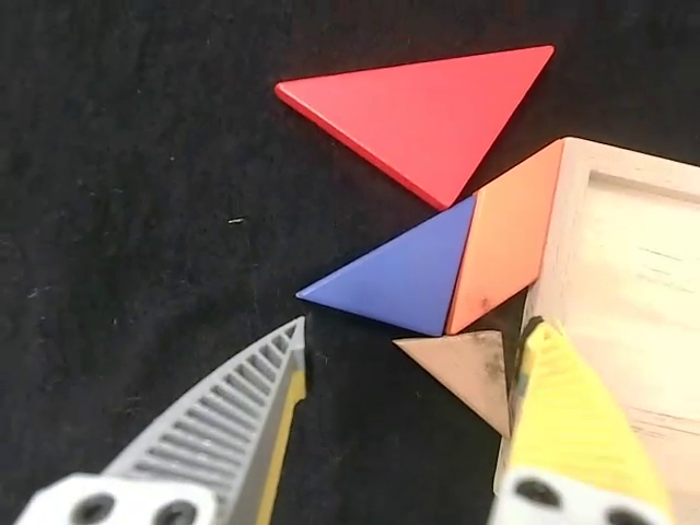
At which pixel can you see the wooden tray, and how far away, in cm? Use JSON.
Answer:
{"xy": [574, 231], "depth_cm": 16.3}

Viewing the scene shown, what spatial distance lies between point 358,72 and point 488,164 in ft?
0.175

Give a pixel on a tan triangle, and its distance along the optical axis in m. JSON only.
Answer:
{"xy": [465, 366], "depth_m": 0.156}

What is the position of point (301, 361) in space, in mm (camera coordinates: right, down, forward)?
(-9, 25, 117)

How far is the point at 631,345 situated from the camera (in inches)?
6.52

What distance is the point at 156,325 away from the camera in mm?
156

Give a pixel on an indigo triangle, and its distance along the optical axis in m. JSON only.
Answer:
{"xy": [399, 280], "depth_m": 0.156}

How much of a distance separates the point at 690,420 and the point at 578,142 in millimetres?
100

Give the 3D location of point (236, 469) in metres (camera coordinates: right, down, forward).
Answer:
(-0.017, 0.035, 0.082)

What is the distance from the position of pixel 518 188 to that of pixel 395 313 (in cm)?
5.7

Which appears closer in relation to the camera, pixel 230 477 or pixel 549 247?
pixel 230 477

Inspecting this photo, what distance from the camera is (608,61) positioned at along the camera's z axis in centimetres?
17.6

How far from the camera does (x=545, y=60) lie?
0.166m

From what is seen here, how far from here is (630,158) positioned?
167 millimetres

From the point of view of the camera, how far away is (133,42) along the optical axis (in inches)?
6.38

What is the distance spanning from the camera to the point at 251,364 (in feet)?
0.354

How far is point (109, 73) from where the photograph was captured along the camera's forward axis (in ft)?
0.527

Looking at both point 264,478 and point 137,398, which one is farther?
point 137,398

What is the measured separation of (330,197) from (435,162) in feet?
0.117

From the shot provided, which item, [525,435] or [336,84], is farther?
[336,84]
